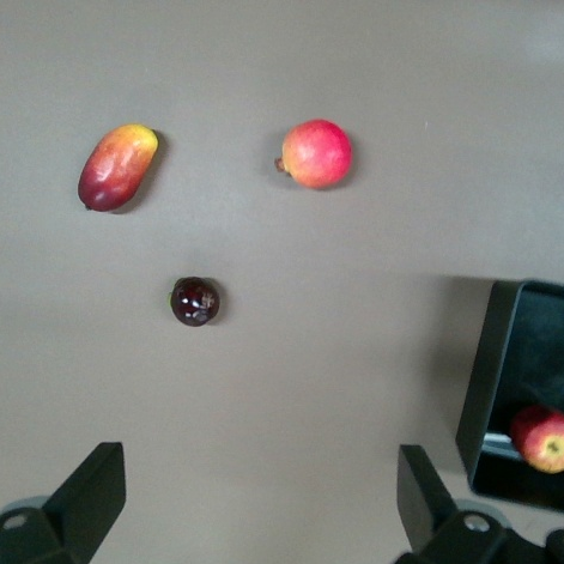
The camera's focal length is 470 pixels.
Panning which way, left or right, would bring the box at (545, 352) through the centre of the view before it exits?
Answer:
right
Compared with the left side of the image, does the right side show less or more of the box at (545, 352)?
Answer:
more
